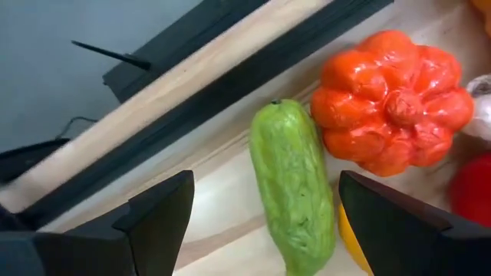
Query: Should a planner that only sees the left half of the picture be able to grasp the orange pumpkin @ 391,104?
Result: No.
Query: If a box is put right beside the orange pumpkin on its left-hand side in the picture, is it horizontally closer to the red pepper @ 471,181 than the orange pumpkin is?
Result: No.
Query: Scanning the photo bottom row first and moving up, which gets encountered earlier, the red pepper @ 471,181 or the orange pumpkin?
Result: The red pepper.
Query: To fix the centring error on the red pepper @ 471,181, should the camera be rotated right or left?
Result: Right.
